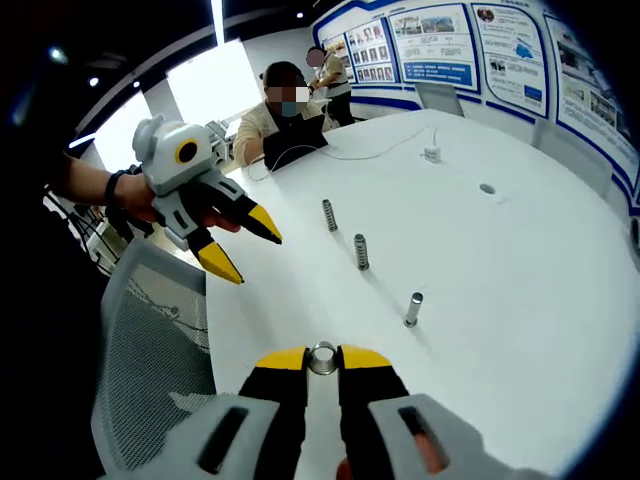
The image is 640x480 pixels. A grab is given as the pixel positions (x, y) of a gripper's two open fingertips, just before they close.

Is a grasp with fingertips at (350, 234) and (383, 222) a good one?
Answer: No

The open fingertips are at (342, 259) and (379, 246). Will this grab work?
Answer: Yes

